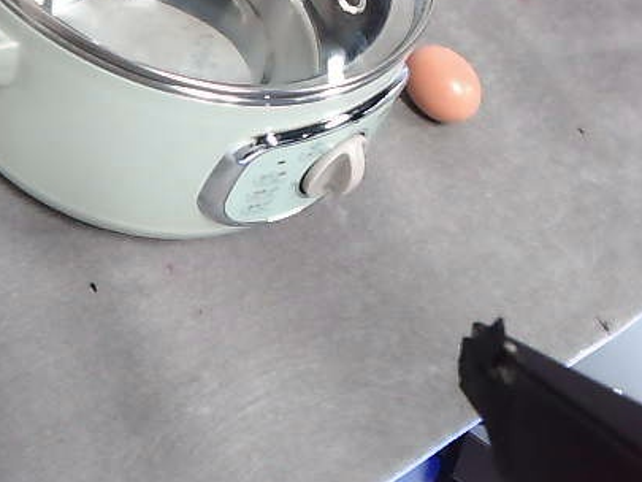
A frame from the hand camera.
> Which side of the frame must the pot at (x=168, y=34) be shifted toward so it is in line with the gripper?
Right.
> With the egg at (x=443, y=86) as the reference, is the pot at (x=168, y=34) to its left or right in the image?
Left.
